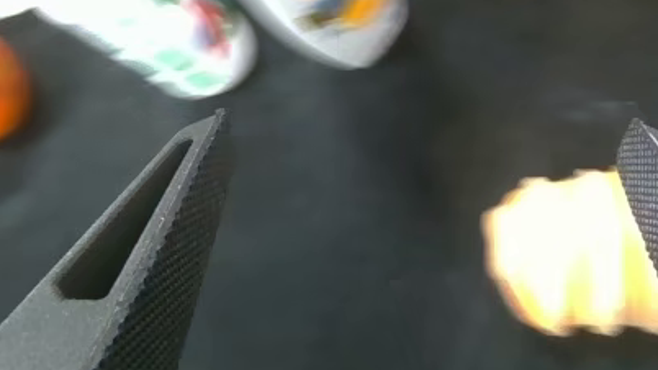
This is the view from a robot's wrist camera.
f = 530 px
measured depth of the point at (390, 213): 24.8 cm
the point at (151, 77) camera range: 31.6 cm
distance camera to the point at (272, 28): 29.5 cm
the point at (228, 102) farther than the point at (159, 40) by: 5.1 cm
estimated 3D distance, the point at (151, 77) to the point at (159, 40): 7.6 cm
